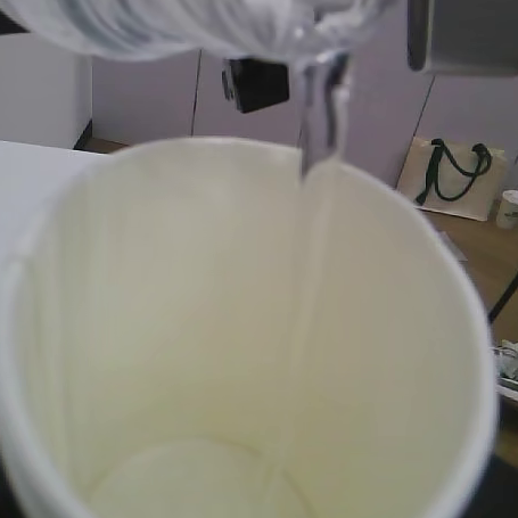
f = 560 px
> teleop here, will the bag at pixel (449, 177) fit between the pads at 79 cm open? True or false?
true
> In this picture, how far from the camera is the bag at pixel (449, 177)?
84.7 in
